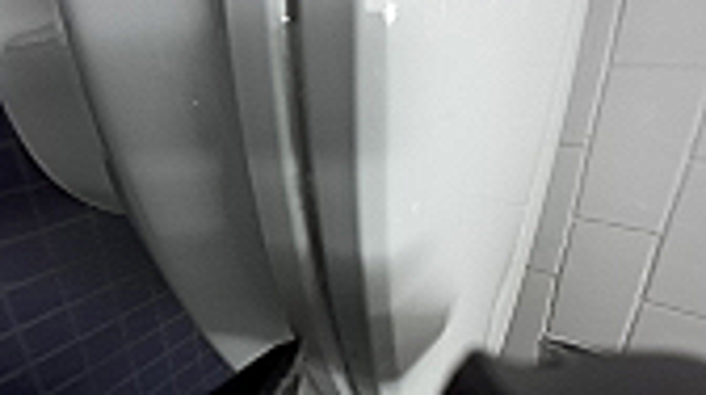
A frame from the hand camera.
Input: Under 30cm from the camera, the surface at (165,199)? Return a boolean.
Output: True
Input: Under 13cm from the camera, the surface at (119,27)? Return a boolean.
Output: True
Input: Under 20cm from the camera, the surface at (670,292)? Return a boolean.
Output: False
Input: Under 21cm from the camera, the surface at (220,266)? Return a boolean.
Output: True
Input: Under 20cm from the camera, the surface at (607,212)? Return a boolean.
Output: False
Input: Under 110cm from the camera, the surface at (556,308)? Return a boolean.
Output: True
